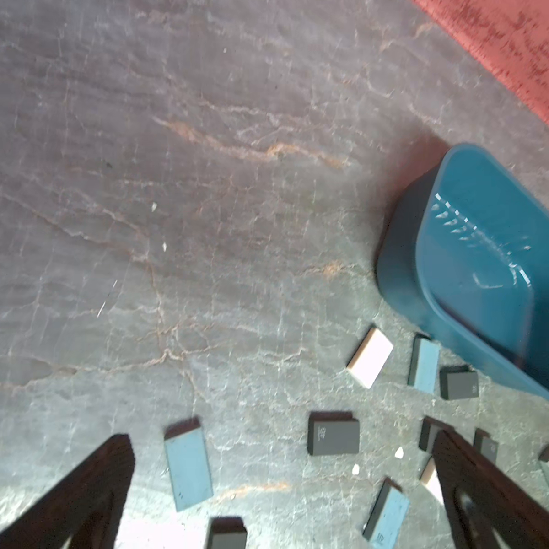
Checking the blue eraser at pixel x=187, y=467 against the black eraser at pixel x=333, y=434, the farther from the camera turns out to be the black eraser.
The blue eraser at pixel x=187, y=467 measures 26mm across.
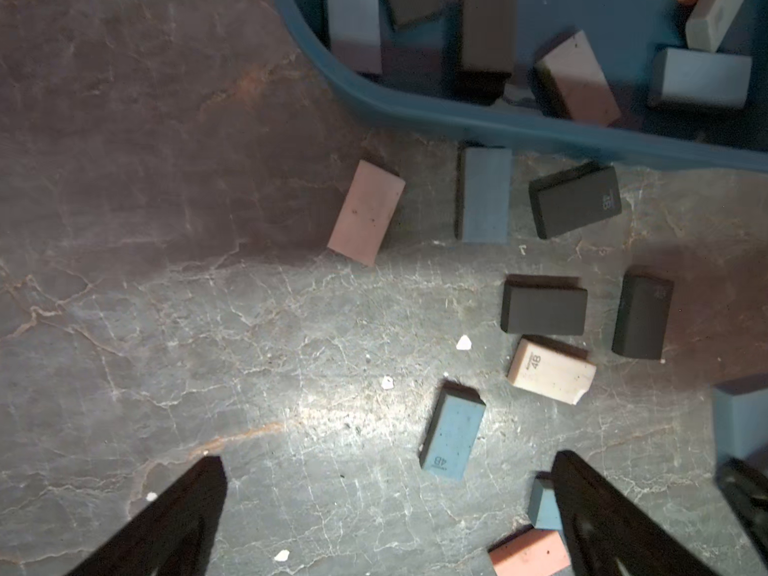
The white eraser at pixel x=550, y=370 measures 25mm across.
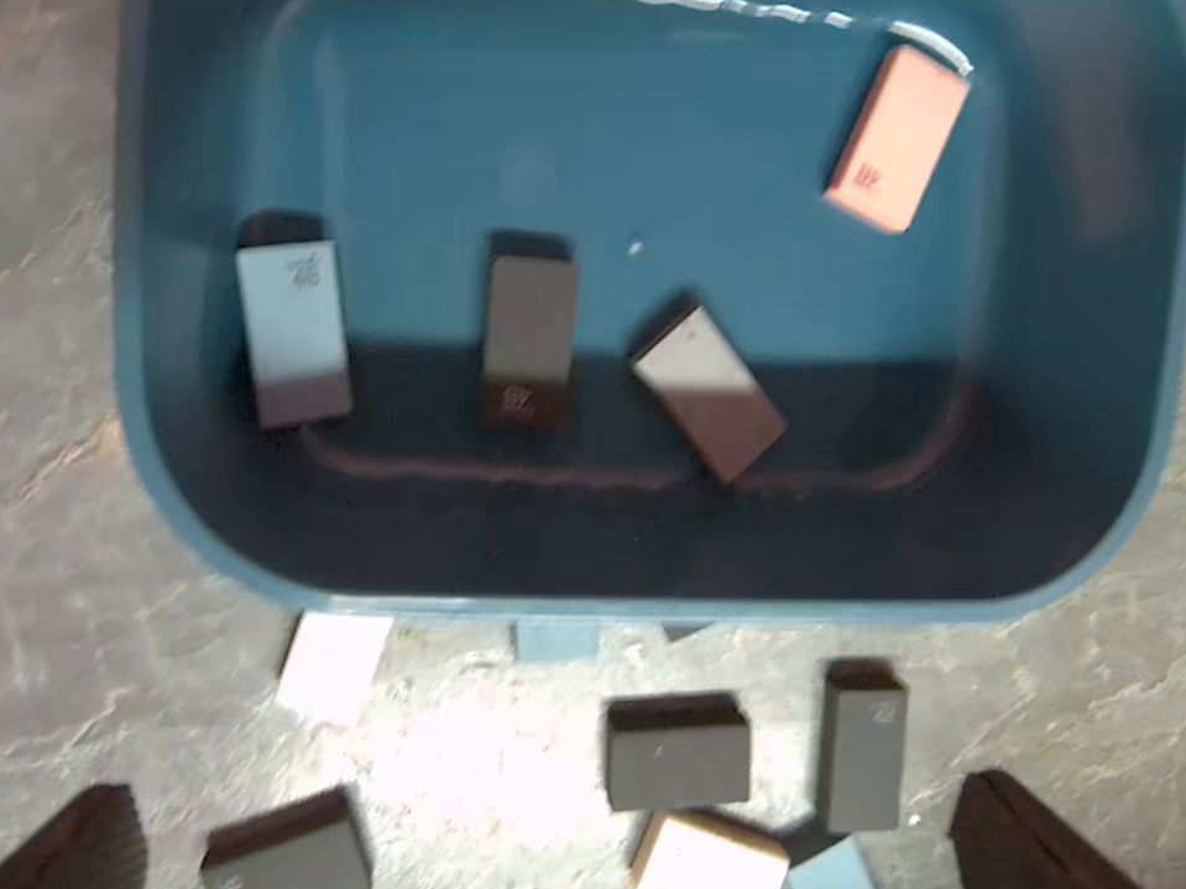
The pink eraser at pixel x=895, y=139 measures 27mm across.
